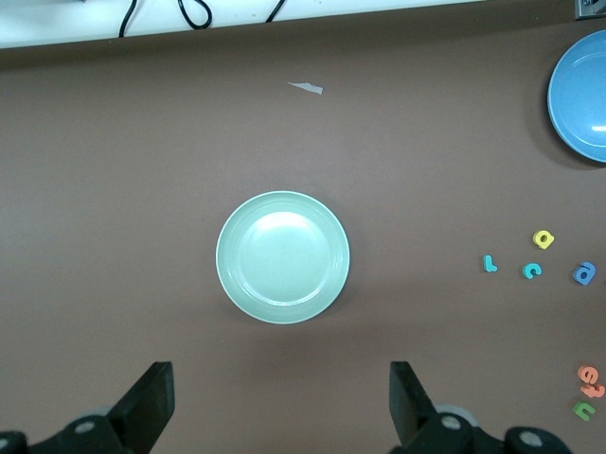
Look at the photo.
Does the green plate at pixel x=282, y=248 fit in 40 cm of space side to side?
yes
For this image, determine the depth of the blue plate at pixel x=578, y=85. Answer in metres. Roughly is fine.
approx. 0.55 m
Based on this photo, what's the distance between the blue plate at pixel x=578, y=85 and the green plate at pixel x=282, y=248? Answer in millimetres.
approx. 512 mm
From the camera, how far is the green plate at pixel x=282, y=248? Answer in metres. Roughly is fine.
approx. 0.56 m
